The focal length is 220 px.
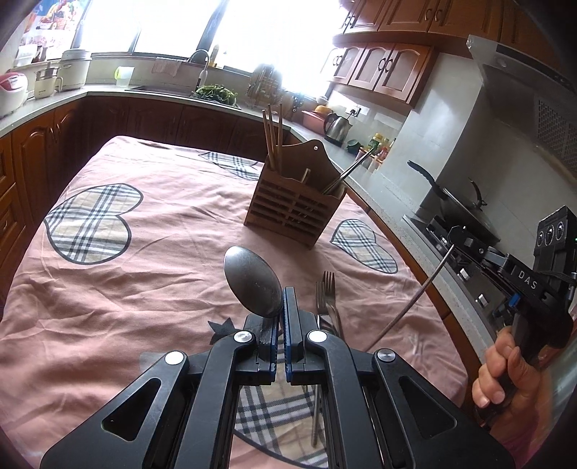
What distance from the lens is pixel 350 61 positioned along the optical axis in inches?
47.87

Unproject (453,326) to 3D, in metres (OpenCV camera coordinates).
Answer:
(0.449, 0.228, 0.400)

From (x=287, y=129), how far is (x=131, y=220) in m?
1.29

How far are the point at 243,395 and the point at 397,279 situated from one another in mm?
408

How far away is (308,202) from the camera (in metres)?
0.37

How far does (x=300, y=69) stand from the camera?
1.68m

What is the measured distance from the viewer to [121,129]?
3.328 feet

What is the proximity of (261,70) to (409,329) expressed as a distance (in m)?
1.79

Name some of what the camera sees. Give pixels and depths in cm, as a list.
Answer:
- desk (144, 253): 25.9 cm
- spoon (252, 281): 8.6 cm

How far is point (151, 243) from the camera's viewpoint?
275 millimetres

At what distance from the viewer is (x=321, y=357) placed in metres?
0.07

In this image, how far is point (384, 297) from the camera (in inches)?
15.37

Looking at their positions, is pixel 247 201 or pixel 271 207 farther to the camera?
pixel 247 201

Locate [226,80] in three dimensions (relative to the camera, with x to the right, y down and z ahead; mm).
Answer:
(-411, -1257, 1440)

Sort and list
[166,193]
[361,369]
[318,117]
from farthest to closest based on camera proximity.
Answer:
[318,117]
[166,193]
[361,369]

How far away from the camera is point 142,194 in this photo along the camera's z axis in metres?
0.35

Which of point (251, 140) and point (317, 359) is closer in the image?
point (317, 359)

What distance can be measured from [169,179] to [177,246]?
20.5cm
